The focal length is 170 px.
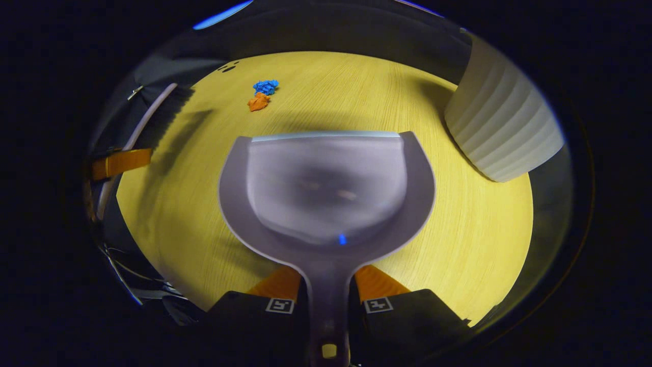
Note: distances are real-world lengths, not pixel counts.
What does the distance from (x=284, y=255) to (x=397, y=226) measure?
0.337 feet

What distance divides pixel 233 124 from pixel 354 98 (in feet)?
0.629

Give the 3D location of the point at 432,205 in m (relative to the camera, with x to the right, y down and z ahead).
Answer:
(0.086, 0.016, 0.112)

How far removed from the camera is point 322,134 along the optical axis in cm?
17.1

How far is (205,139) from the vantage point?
0.640 feet

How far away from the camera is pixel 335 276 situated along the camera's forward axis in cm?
10.1

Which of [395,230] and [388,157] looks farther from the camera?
[388,157]

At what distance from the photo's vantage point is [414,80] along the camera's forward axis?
24.4 cm

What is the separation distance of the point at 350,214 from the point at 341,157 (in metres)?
0.067

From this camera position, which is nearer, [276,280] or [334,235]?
[276,280]

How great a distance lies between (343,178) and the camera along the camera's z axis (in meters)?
0.160

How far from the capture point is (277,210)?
154mm

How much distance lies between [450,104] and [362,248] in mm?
253

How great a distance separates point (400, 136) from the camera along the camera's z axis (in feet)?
0.540

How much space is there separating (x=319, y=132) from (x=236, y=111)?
16.3cm

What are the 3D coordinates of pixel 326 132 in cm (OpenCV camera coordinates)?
(0.0, -6.9, 17.2)

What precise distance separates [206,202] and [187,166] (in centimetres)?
8.9

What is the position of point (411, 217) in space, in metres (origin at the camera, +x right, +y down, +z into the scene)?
(0.075, 0.030, 0.128)

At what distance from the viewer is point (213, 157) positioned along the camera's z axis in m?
0.181

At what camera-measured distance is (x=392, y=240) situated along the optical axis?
121mm

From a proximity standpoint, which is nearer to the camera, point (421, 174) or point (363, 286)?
point (363, 286)
